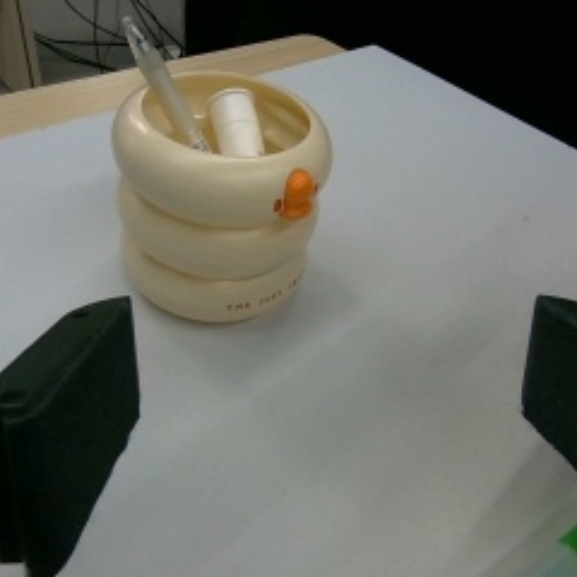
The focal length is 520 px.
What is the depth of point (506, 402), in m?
0.27
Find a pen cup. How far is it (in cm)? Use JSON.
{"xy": [219, 195], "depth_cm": 21.3}
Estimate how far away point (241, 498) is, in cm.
21.7
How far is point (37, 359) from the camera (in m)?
0.07
